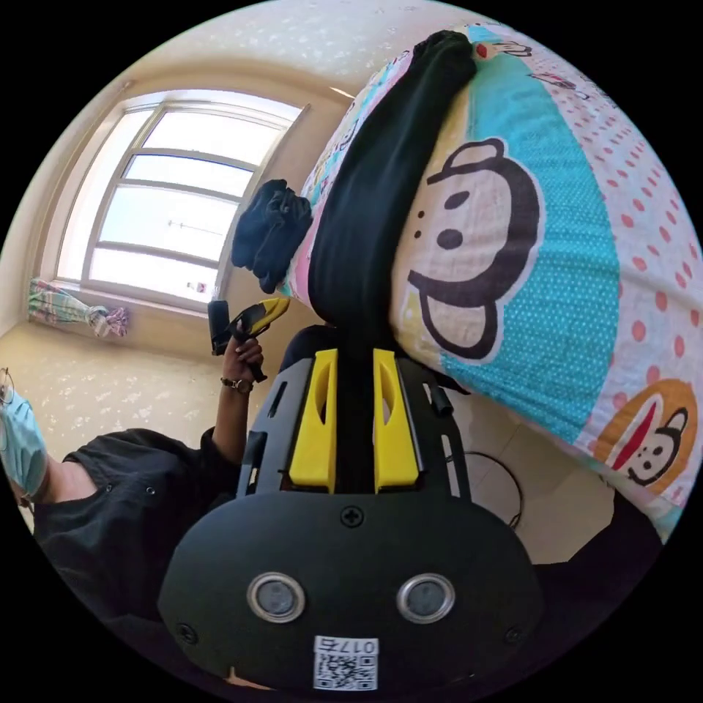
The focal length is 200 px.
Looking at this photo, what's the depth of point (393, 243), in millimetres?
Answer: Around 177 millimetres.
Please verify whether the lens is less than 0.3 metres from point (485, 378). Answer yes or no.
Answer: yes
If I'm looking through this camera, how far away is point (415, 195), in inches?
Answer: Somewhere near 6.1 inches.
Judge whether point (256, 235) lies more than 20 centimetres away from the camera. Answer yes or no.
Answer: yes
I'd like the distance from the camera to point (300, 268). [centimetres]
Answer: Estimated at 46.1 centimetres.
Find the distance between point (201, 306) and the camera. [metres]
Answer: Estimated at 1.253 metres.
